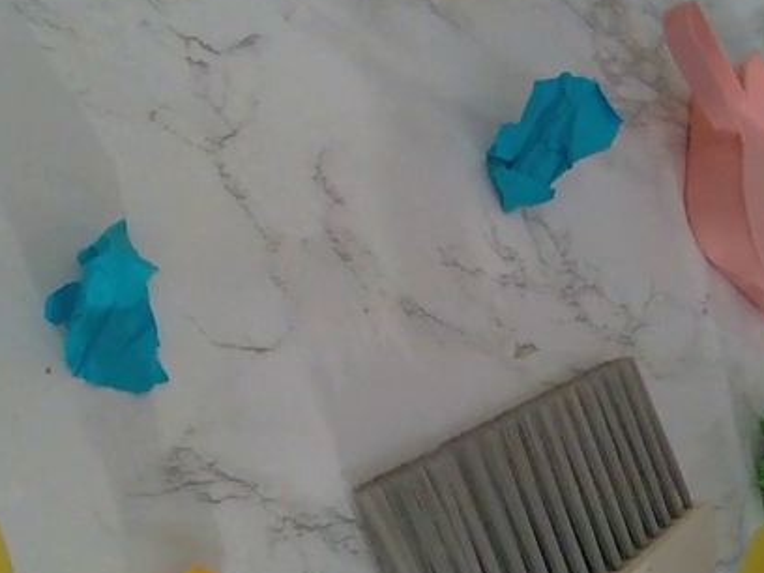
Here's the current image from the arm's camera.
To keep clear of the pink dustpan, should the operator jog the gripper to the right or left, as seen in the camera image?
left

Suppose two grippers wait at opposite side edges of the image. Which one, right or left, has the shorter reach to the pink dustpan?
right

